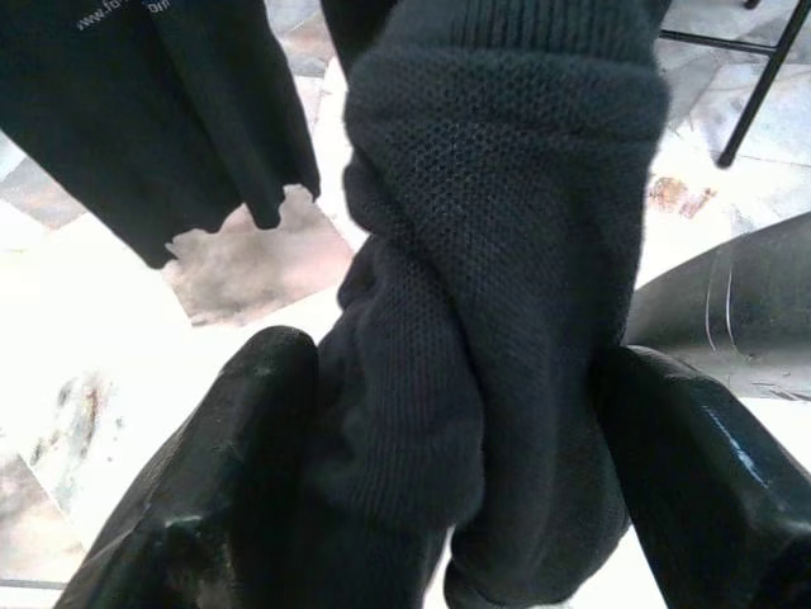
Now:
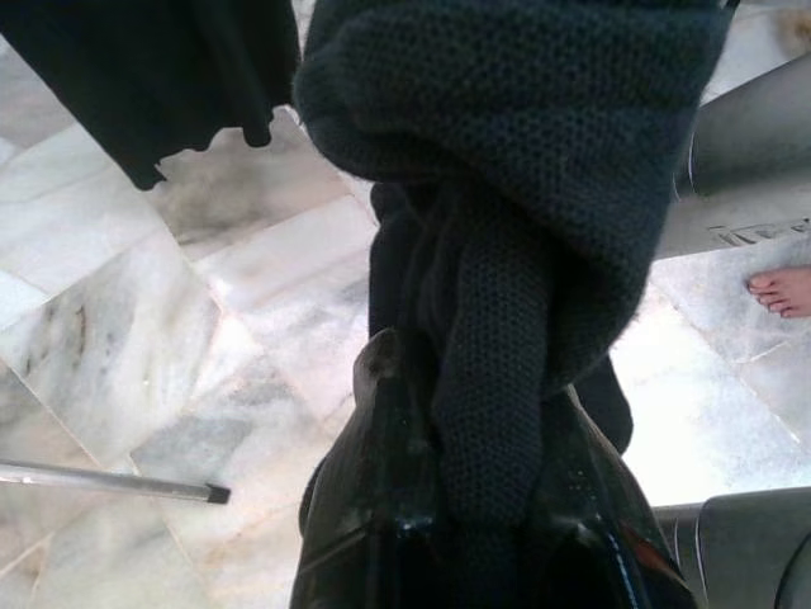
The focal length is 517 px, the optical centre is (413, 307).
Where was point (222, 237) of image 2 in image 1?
[235, 319]
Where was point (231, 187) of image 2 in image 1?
[246, 266]
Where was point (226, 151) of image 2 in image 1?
[243, 230]
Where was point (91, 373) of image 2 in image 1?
[98, 461]
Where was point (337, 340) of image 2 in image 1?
hidden
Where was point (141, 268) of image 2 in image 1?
[153, 350]
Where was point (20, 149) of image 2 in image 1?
[49, 229]
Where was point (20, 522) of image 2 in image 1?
out of view
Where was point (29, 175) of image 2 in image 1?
[55, 257]
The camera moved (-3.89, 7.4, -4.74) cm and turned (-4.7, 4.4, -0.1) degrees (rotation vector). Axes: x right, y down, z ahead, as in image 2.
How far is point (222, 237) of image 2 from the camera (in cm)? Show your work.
Match in image 1: (235, 319)
Lens distortion: small
Without the rotation = (235, 319) rotated by (4.7, -4.4, 0.1) degrees = (189, 276)
Parallax in y = 276 - 237 = 39 px
Pixels from centre = 276 - 307 = -31 px
Depth = (focal length × move down - pixels from centre × move ahead) / parallax = (517 × 7.4 - (-31) × (-4.74)) / 39 = (3825.8 - 146.94) / 39 = 3678.86 / 39 = 94.3 cm
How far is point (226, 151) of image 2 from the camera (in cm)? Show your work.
Match in image 1: (243, 230)
Lens distortion: small
Without the rotation = (243, 230) rotated by (4.7, -4.4, 0.1) degrees = (195, 183)
Parallax in y = 183 - 151 = 32 px
Pixels from centre = 183 - 307 = -124 px
Depth = (focal length × move down - pixels from centre × move ahead) / parallax = (517 × 7.4 - (-124) × (-4.74)) / 32 = (3825.8 - 587.76) / 32 = 3238.04 / 32 = 101.2 cm
